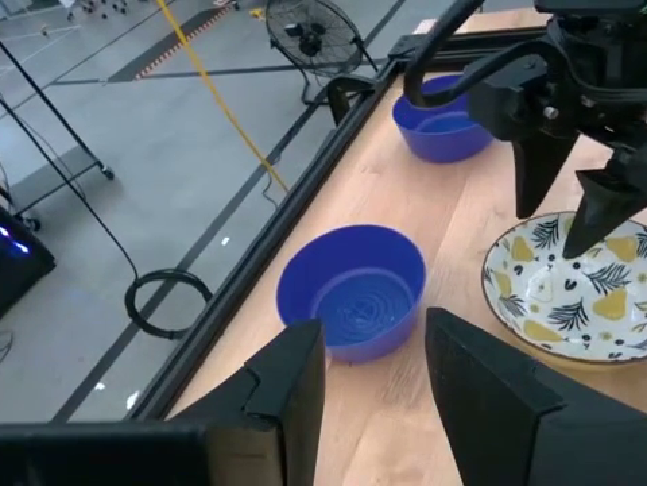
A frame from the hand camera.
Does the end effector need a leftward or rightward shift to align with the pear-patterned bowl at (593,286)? right
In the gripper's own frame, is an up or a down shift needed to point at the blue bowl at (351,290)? down
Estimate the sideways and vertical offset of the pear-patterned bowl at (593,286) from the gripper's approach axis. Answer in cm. 18.1 centimeters right, 7.9 centimeters down
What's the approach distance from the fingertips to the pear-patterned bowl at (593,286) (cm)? 19.1 centimeters
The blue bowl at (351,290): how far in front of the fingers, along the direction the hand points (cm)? 26.1 centimeters
